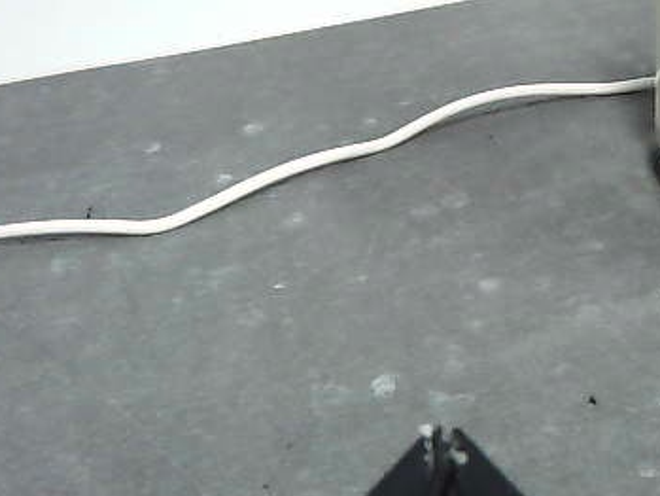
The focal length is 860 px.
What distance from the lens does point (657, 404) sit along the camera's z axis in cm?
28.5

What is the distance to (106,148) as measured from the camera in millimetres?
589

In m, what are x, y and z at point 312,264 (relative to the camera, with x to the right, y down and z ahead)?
(-0.008, 0.008, 0.414)

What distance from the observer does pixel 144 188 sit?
0.524 meters

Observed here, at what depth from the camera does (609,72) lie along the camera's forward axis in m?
0.546

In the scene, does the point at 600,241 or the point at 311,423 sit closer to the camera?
the point at 311,423

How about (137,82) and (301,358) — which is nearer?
(301,358)

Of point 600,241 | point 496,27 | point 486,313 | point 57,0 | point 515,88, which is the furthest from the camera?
point 57,0

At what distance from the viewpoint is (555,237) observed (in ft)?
1.280

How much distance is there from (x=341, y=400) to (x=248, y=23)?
485 mm

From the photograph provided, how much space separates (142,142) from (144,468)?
31.4 cm

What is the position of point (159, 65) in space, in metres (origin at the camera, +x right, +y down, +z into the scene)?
(-0.135, -0.146, 0.725)

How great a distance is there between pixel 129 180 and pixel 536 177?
0.246 metres

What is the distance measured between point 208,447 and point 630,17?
0.476 m

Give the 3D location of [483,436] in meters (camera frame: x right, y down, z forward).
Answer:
(0.053, 0.065, 0.292)

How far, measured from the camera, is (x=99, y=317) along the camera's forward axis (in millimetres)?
411

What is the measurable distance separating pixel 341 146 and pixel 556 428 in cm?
26.2

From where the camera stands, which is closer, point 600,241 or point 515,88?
point 600,241

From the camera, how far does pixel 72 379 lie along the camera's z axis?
37.3 centimetres

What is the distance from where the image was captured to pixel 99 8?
0.723 metres

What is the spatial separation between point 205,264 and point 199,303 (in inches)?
1.39

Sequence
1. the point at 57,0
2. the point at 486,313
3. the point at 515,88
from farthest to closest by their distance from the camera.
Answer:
the point at 57,0
the point at 515,88
the point at 486,313

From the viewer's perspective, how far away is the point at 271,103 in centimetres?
60.8
